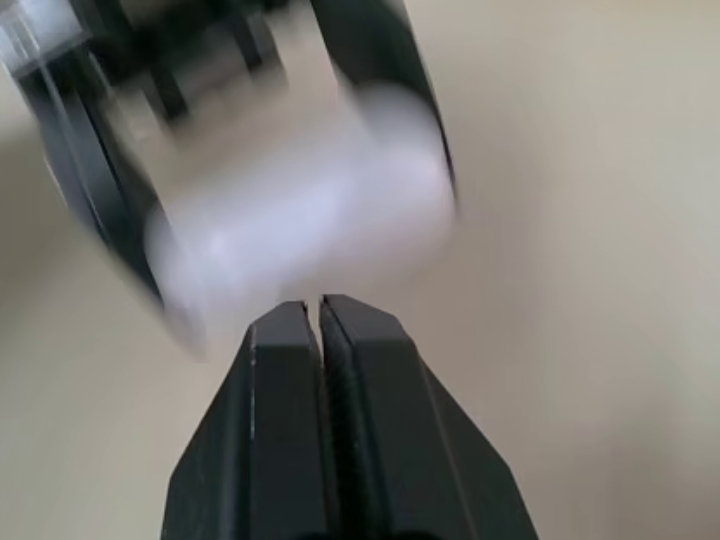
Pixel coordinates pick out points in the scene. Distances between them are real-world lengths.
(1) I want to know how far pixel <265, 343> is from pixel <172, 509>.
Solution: 20 mm
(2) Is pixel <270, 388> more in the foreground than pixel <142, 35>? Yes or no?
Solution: yes
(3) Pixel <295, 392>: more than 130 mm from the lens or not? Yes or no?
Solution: no
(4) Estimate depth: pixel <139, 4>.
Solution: 155 mm
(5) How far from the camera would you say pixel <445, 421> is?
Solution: 72 mm
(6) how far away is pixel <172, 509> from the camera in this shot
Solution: 65 mm
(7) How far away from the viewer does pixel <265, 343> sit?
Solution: 76 mm
